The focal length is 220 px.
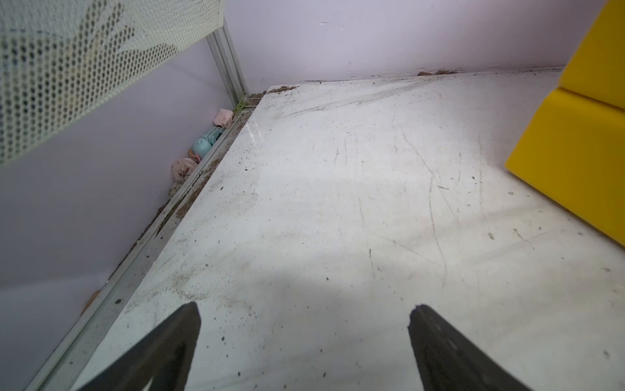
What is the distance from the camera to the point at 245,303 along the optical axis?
176 mm

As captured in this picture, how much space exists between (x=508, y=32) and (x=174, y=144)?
50.8 cm

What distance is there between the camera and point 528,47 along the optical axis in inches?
12.22

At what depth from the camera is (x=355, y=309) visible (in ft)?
0.524

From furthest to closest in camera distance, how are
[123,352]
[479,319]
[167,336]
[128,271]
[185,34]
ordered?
[128,271]
[185,34]
[123,352]
[479,319]
[167,336]

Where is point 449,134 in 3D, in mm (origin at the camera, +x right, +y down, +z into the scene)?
(168, -64, 260)

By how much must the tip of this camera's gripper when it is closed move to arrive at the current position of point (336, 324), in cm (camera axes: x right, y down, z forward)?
(2.1, 3.7, 6.1)

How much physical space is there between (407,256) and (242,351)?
5.53 inches

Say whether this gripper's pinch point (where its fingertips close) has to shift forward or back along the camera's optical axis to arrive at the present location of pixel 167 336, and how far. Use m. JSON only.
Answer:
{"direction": "back", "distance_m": 0.023}

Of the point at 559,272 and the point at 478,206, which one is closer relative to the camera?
the point at 559,272

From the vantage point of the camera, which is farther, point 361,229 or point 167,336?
point 361,229

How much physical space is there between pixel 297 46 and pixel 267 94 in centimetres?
9.2

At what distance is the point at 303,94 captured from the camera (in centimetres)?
38.8

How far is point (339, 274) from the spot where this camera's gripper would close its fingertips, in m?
0.088

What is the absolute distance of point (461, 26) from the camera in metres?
0.315

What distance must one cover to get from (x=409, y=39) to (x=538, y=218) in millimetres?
294

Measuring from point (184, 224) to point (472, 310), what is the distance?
267 millimetres

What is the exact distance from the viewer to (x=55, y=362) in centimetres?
18.8

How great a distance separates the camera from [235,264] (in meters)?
0.200

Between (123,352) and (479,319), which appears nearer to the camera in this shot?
(479,319)

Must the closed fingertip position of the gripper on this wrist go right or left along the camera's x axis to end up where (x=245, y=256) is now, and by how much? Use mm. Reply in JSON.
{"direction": "left", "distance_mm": 57}

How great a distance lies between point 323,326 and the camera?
0.513 feet

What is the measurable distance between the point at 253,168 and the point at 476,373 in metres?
0.261

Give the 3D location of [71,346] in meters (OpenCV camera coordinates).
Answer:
(-0.213, 0.130, 0.197)

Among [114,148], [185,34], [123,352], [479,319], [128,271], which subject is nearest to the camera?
[479,319]

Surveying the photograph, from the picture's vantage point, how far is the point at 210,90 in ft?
1.338

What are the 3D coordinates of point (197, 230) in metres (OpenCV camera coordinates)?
(-0.116, 0.038, 0.234)
